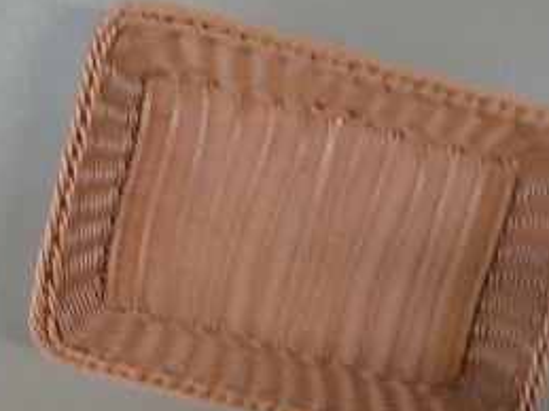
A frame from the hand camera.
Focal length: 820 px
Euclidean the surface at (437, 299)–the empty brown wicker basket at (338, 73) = 185 mm
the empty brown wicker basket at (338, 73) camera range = 533 mm
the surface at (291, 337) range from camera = 599 mm
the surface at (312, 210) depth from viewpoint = 593 mm
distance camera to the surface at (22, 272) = 583 mm
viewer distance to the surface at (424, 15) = 594 mm
